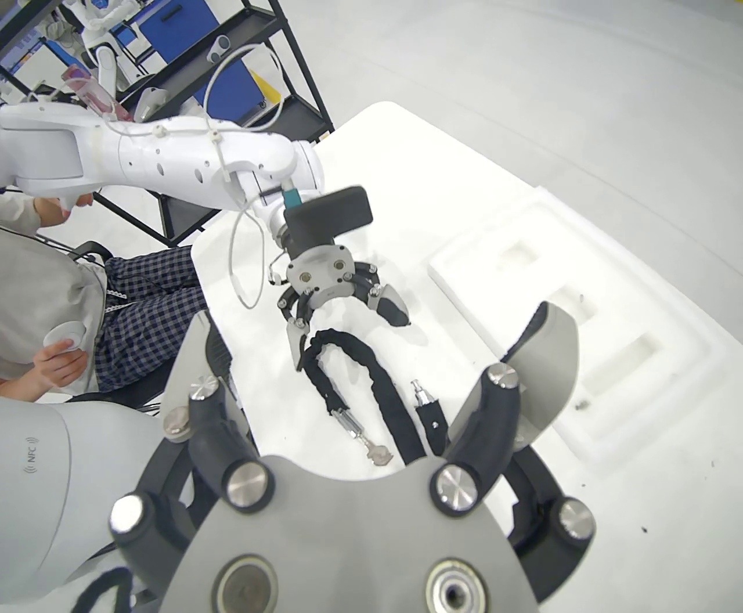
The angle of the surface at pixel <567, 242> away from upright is 85°.
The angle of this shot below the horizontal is 64°.
